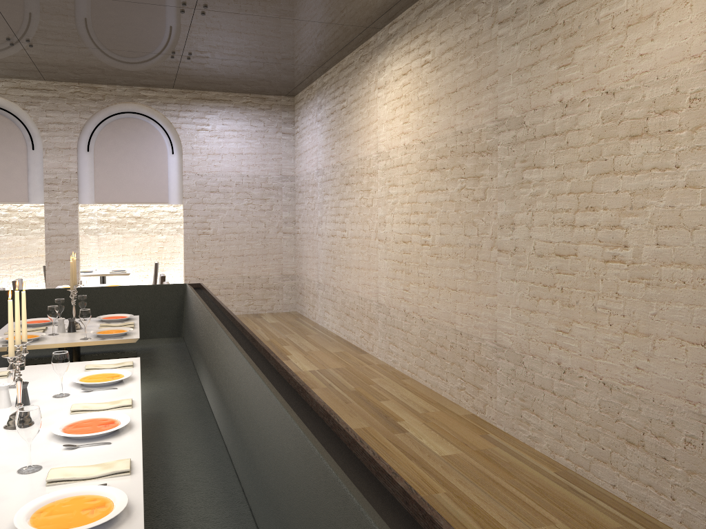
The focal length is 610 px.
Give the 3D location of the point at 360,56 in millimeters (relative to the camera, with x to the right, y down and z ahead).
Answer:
(92, -2313, 7723)

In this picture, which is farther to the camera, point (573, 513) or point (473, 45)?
point (473, 45)

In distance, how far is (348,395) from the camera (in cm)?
578

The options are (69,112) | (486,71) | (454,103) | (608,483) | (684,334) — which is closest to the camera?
(684,334)

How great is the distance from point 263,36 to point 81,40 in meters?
2.24

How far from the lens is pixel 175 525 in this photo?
2.46 meters

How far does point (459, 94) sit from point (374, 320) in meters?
3.11

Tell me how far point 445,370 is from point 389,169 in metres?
2.38

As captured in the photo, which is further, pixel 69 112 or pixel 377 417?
pixel 69 112

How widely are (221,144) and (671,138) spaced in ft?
27.4

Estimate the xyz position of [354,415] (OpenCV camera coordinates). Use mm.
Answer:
(9, 1505, 5196)

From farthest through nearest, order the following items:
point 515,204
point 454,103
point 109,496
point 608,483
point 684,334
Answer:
1. point 454,103
2. point 515,204
3. point 608,483
4. point 684,334
5. point 109,496

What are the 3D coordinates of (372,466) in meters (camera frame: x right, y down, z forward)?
(0.06, 0.67, 1.78)

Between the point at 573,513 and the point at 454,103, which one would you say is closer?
the point at 573,513

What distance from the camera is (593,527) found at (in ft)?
10.9

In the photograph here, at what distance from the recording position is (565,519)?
3.40m

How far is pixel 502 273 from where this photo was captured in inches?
188

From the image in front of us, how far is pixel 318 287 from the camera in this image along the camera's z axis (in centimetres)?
969

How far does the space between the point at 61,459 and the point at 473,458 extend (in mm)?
2826

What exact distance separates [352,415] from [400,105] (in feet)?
10.8

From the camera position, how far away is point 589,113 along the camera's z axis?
385cm

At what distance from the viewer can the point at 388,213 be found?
6.94 meters

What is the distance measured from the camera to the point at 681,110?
3.20 meters
